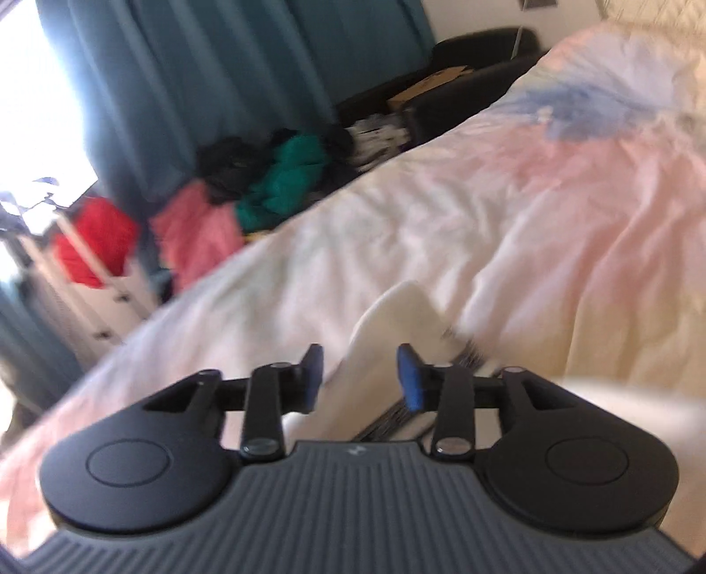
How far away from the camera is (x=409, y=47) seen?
119.8cm

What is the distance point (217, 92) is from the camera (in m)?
1.02

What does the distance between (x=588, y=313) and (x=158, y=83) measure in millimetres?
1372

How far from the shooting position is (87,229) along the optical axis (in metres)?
0.78

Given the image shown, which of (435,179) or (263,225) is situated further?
(263,225)

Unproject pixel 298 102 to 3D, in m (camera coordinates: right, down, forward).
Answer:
(-0.239, -0.689, 1.154)

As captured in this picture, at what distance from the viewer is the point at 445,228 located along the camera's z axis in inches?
10.69

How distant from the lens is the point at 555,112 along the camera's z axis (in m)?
0.36

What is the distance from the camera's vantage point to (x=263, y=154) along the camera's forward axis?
0.95 meters

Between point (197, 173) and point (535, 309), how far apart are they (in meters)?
1.22

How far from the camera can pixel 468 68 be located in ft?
3.73

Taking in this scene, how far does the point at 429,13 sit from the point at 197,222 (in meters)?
1.36

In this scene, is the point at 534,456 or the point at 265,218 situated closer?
the point at 534,456

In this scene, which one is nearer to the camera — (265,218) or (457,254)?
(457,254)

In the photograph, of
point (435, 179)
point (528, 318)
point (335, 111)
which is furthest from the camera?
point (335, 111)

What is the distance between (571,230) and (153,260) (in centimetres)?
118.5

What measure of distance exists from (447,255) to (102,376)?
0.39 m

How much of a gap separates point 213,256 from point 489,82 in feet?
2.93

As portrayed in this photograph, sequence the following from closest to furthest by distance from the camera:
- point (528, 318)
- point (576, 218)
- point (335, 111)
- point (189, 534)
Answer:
point (189, 534) < point (528, 318) < point (576, 218) < point (335, 111)

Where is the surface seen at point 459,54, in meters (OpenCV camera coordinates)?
(0.434, -0.965, 1.139)

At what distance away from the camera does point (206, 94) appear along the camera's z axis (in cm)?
101.5

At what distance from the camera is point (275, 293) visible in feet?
0.95

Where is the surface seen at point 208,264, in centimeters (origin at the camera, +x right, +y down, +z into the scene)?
(-43.9, -3.6, 88.5)
